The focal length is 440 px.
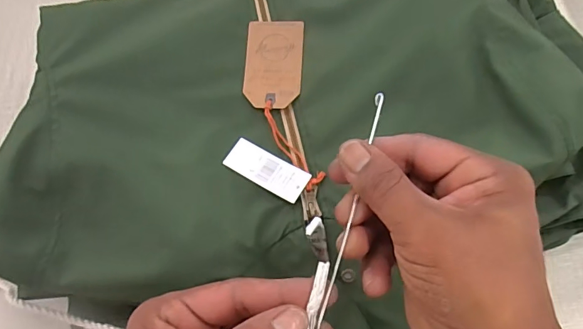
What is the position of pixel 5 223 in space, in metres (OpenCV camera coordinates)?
(-0.240, 0.049, 0.366)

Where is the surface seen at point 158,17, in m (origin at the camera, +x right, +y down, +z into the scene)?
(-0.144, -0.160, 0.475)

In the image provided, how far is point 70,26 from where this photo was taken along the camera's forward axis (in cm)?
46.5

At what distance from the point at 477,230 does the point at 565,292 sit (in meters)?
0.40

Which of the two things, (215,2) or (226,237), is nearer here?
(226,237)

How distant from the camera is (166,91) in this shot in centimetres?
44.0

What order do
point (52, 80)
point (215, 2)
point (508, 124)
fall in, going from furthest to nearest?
point (215, 2), point (52, 80), point (508, 124)

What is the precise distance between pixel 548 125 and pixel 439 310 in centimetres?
26.9

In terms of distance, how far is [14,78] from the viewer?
60.6cm

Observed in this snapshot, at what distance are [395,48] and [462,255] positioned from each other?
29.5cm

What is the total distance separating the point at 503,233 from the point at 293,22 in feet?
1.14

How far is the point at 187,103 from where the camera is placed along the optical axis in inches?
17.22

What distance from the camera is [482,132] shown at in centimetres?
39.6

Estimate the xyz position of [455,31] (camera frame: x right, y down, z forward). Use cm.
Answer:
(15.8, -12.9, 42.2)

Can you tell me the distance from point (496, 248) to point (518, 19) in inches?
13.17

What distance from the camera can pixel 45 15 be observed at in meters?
0.47

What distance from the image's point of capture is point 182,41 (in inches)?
18.24

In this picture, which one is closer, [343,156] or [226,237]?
[343,156]

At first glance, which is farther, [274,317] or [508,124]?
[508,124]

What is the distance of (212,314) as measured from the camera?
209 mm

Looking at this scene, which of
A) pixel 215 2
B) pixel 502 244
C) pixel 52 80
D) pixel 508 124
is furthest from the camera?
pixel 215 2

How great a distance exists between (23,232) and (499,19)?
18.79 inches

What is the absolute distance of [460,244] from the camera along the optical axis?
177mm
